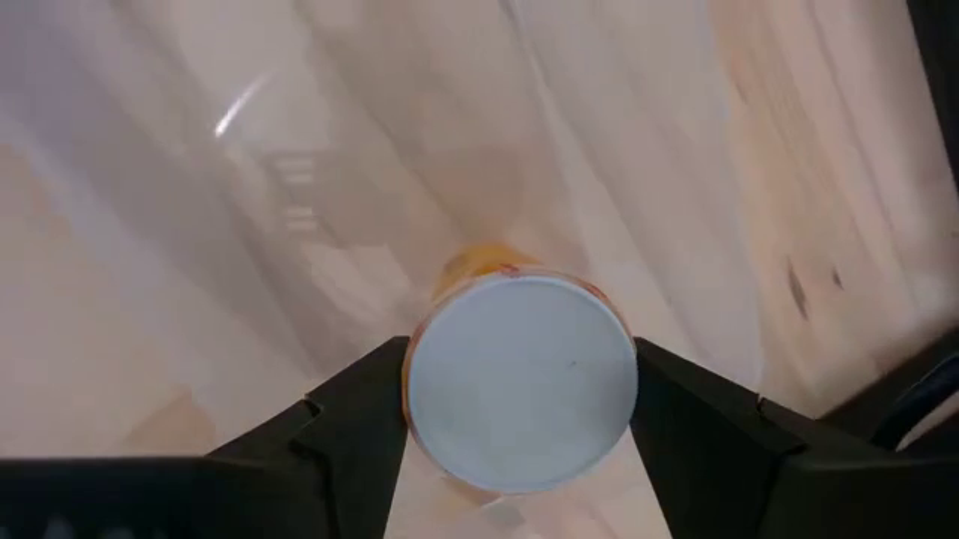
* **object width the orange bottle (cm):** 4.5
* **the orange bottle z-depth (cm):** 9.0
